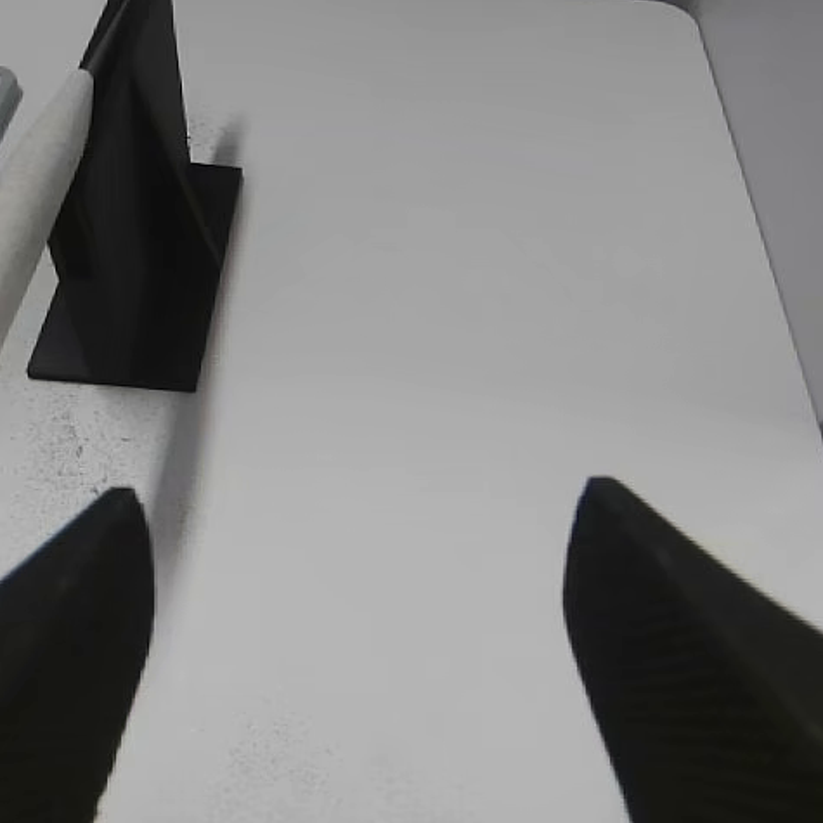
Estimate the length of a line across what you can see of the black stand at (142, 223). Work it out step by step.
Real size ≈ 17.1 cm
Opposite edges: (112, 384), (176, 42)
Size in the image = √((176 − 112)² + (384 − 42)²) = 348 px
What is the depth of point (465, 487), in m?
0.381
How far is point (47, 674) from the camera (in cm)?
8.3
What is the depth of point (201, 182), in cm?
47.6
